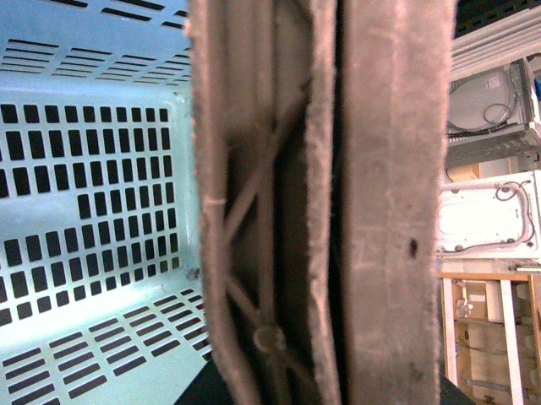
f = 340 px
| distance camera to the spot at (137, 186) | 31 cm |
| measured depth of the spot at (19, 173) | 24 cm |
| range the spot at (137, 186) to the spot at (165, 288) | 11 cm |
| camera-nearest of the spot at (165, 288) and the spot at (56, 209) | the spot at (56, 209) |
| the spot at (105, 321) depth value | 30 cm |
